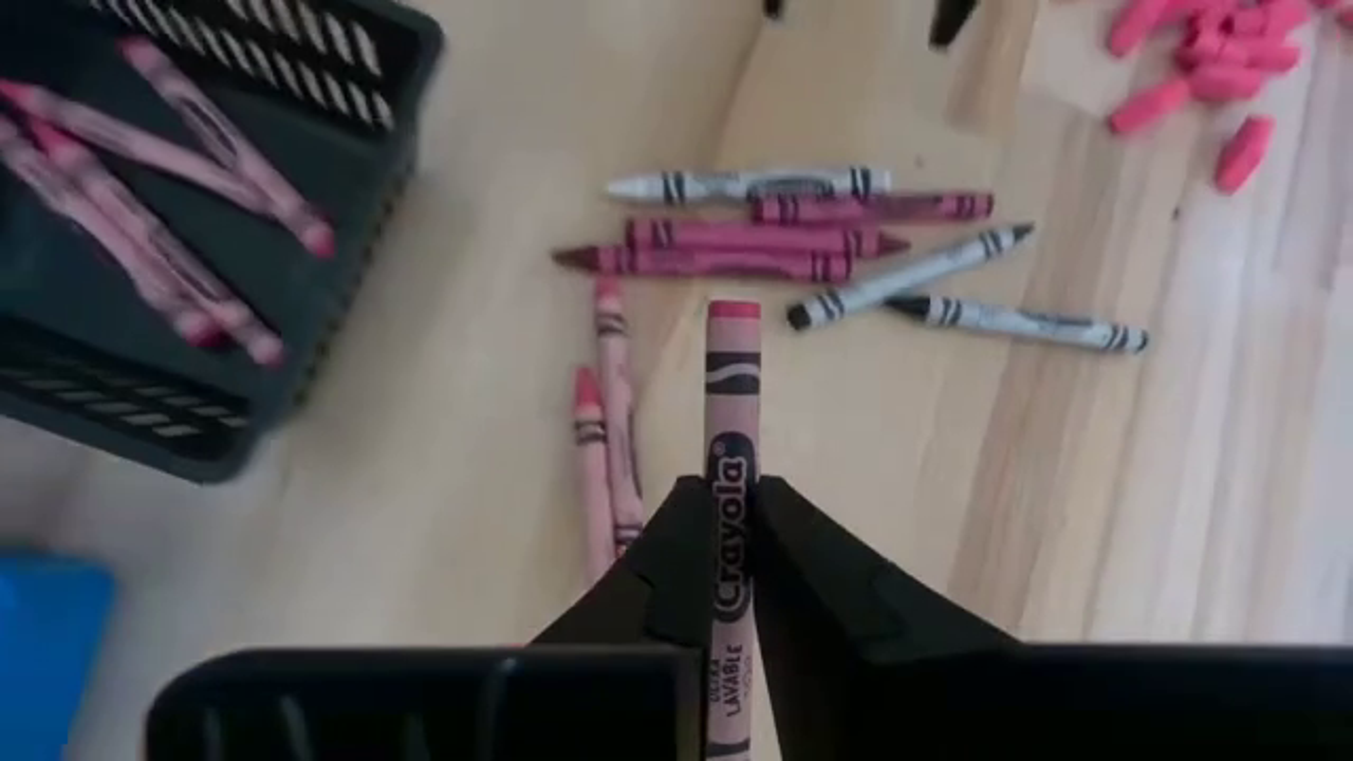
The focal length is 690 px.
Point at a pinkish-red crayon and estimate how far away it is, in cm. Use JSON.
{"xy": [650, 233], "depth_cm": 20.6}
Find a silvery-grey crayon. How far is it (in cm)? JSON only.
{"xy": [857, 297], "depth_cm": 21.3}
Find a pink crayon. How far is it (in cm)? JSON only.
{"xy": [233, 149], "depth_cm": 18.7}
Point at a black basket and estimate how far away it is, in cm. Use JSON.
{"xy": [311, 66], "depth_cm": 17.9}
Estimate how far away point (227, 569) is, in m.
0.183
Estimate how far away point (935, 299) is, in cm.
21.7
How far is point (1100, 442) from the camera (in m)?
0.227
